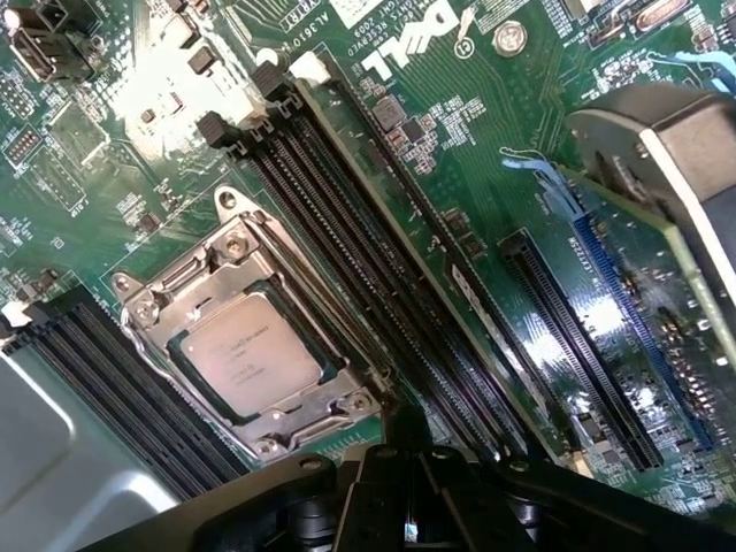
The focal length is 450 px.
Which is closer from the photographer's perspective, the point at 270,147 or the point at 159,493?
the point at 270,147

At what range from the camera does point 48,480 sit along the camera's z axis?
17.4cm

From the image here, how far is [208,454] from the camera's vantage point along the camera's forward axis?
0.628ft

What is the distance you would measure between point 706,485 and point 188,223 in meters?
0.20

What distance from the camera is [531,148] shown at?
0.411 feet

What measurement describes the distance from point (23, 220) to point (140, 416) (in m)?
0.09

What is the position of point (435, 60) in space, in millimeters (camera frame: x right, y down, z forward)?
(18, -59, 121)

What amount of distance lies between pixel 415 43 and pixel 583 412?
128 millimetres

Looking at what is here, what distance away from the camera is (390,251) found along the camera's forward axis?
0.14m

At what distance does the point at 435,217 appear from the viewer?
135 millimetres

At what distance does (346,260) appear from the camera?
0.14m

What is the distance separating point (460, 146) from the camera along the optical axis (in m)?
0.13

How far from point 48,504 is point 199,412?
0.206 feet

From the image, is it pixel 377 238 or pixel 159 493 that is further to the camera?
pixel 159 493

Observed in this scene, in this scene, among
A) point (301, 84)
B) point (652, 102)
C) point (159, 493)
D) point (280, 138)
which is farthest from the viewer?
point (159, 493)

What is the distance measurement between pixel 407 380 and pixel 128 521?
0.14 meters

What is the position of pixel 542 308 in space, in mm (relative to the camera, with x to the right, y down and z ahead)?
(52, 8, 134)

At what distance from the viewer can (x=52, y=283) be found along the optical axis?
17.2cm

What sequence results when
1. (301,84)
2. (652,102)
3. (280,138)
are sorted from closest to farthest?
(652,102) → (301,84) → (280,138)

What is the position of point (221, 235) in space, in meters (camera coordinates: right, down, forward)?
(-0.047, -0.015, 0.146)

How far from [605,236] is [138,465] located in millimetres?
210

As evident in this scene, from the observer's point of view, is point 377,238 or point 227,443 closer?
point 377,238

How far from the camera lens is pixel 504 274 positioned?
14.0cm
